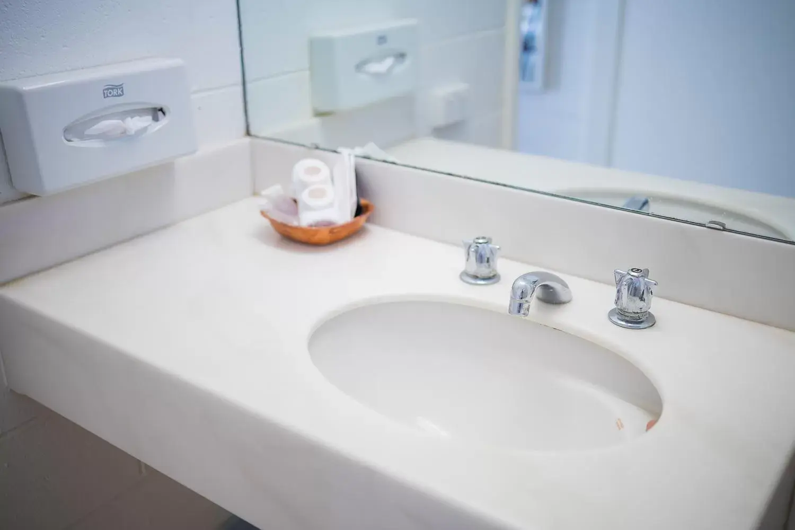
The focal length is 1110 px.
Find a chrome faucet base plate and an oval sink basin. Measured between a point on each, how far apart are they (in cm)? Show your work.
Chrome faucet base plate: pixel (630, 323), depth ~ 121.6 cm
Oval sink basin: pixel (485, 377), depth ~ 131.4 cm
Gap in the image plane ~ 16.8 cm
Depth gap = 131.4 - 121.6 = 9.8 cm
Distance = sqrt(gap in the image plane**2 + depth gap**2) = sqrt(16.8**2 + 9.8**2) = 19.4 cm
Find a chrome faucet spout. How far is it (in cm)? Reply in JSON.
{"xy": [543, 288], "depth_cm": 126.5}
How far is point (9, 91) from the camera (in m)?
1.24
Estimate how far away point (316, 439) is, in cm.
104.6
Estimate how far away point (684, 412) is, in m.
1.08
